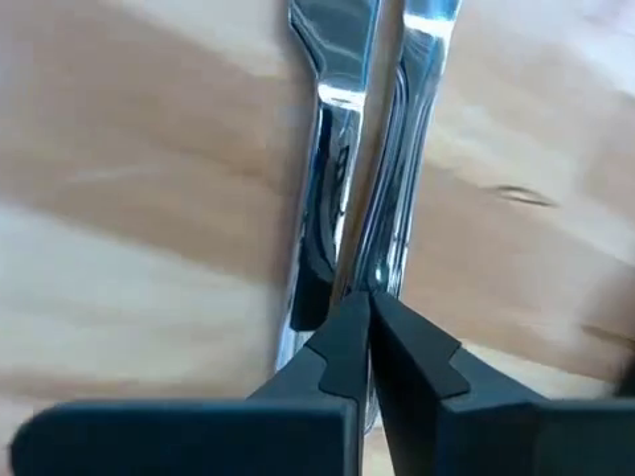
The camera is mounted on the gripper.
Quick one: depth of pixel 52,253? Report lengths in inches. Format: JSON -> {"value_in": 3.6}
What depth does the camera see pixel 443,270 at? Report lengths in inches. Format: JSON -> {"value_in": 4.8}
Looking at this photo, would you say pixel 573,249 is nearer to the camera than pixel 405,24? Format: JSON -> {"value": false}
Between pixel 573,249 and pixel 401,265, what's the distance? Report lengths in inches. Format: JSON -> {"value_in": 2.5}
